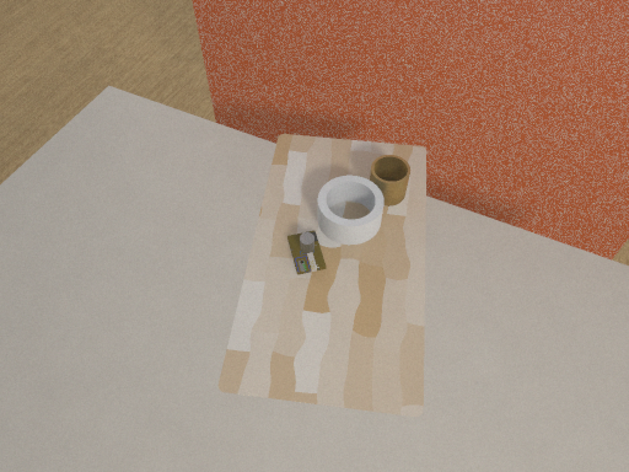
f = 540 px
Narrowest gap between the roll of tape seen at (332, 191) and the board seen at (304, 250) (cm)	1.1 centimeters
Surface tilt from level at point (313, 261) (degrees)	1 degree
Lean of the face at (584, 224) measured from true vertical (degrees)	0 degrees
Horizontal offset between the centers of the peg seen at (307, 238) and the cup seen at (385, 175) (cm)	17.8 centimeters
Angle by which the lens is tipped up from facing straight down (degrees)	36 degrees
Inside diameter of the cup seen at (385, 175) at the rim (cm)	5.4 centimeters
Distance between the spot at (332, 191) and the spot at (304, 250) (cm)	10.9 centimeters
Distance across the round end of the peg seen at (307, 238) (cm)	2.2 centimeters
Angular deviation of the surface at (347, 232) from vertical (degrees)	0 degrees
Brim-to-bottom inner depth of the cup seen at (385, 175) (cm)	4.8 centimeters
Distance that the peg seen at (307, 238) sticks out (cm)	2.3 centimeters
